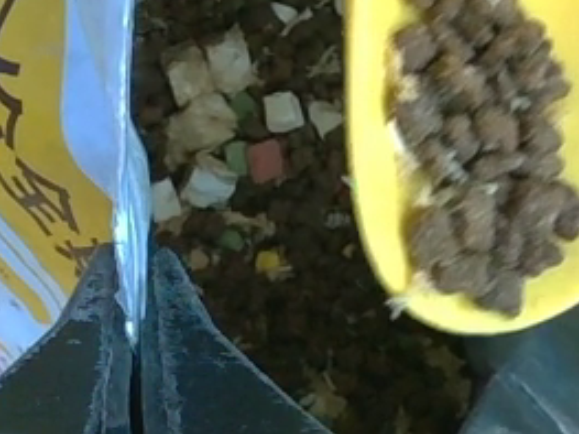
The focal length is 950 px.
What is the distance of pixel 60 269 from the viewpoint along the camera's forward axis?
0.15 meters

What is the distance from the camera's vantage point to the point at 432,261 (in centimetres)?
15.1

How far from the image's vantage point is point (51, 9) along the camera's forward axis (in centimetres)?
13.6

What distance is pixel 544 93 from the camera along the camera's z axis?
150 millimetres

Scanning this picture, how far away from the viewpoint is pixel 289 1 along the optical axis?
32.4 cm

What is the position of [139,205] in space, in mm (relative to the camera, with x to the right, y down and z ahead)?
(-19, -1, 119)

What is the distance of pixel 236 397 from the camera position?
0.297 feet

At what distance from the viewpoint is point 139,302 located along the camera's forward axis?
0.12 metres

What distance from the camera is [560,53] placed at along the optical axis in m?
0.15

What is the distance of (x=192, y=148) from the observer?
1.049ft
